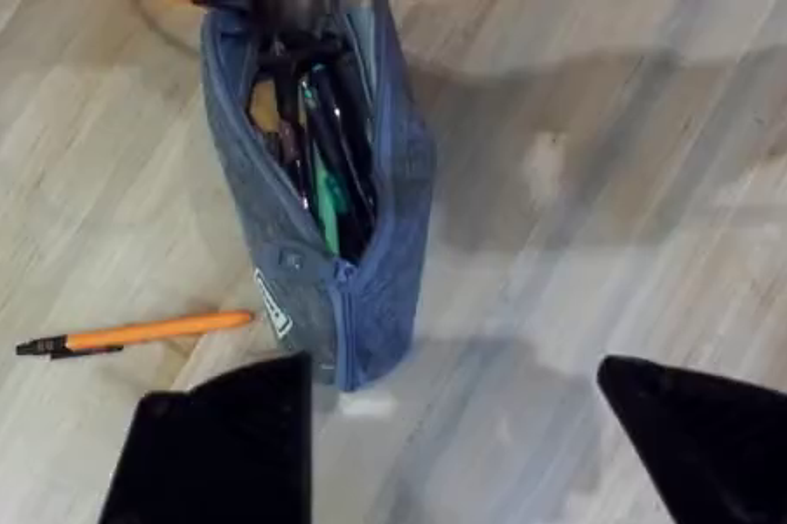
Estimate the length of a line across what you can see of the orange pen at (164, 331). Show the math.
True size ≈ 14.5 cm
Edges: (18, 354), (252, 318)
Size in the image = √((252 − 18)² + (354 − 318)²) = 237 px
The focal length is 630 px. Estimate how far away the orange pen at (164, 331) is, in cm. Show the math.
Distance = focal length × true size ÷ size in the image = 630 × 14.5 ÷ 237 = 38.5 cm
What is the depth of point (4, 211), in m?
0.41
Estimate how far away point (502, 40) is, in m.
0.40
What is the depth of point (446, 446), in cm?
37.0
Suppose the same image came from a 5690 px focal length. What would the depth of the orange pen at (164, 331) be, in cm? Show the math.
Distance = focal length × true size ÷ size in the image = 5690 × 14.5 ÷ 237 = 348.1 cm
